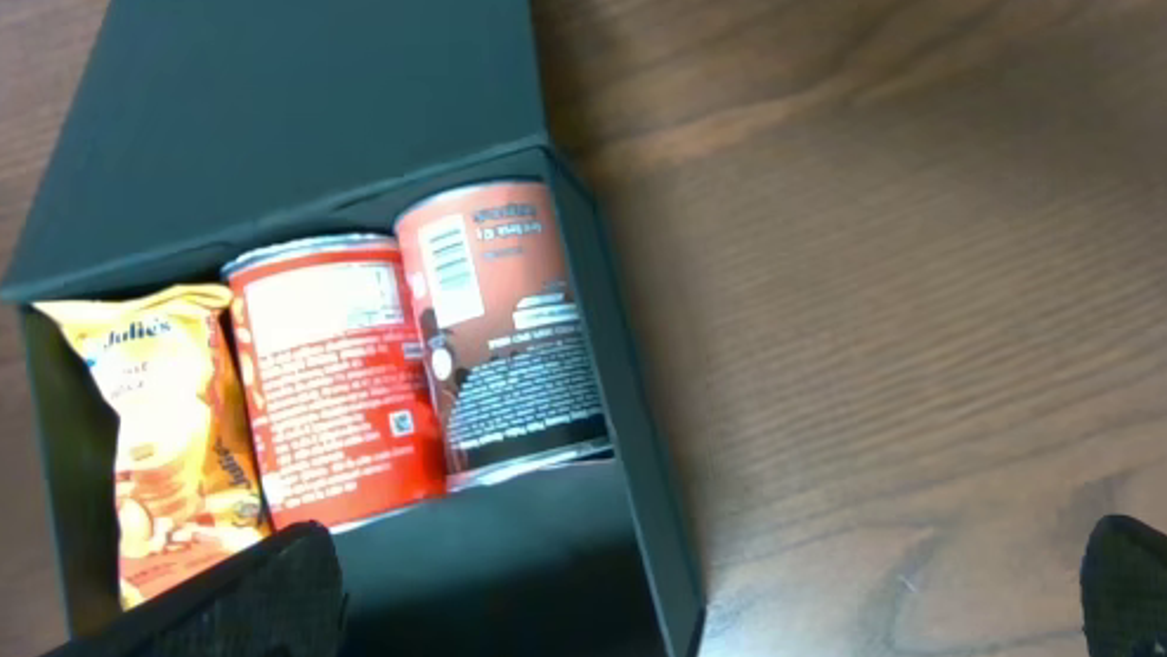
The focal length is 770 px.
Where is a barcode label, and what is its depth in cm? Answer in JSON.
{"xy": [447, 239], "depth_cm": 26.6}
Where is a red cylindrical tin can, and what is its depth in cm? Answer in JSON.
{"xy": [324, 327], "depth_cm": 26.7}
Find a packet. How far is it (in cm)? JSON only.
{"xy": [147, 343], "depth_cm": 26.1}
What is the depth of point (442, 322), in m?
0.264
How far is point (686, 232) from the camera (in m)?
0.333
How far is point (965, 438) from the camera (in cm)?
31.5
